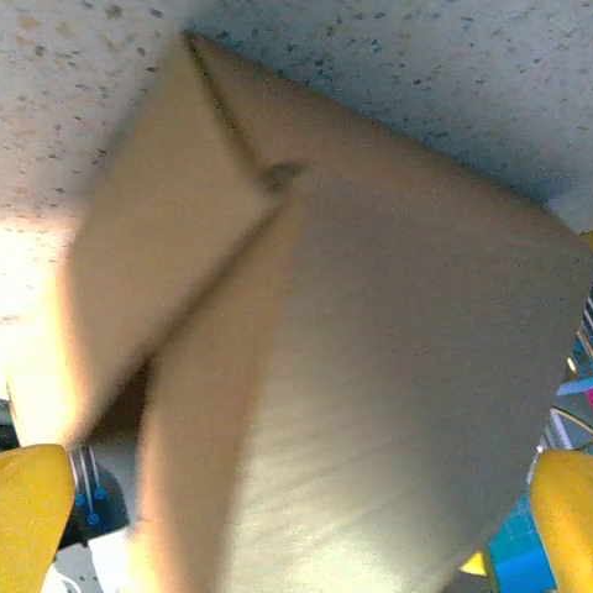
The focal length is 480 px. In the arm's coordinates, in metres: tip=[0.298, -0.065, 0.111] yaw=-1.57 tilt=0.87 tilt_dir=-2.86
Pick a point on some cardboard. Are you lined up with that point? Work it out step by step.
Cardboard: at (344, 314)
Going straight down, the gripper lands at: (222, 222)
Gap right in the image ≈ 0.021 m
Gap up in the image ≈ -0.019 m
Image right, in the arm's axes = (cos(yaw), sin(yaw)) = (cos(-1.57), sin(-1.57)) = (0.001, -1.000)
Image up, in the arm's axes = (-sin(yaw), cos(yaw)) = (1.000, 0.001)
Move = gap right * image right + gap up * image up = 0.021 * (0.001, -1.000) + (-0.019) * (1.000, 0.001) = (-0.019, -0.021) m
New position = tip + move = (0.298, -0.065) + (-0.019, -0.021) = (0.279, -0.086) m
Distance to move = sqrt((-0.019)^2 + (-0.021)^2) = 0.028 m
Lined up (within 0.02 m)? 0.028 >= 0.02, so no
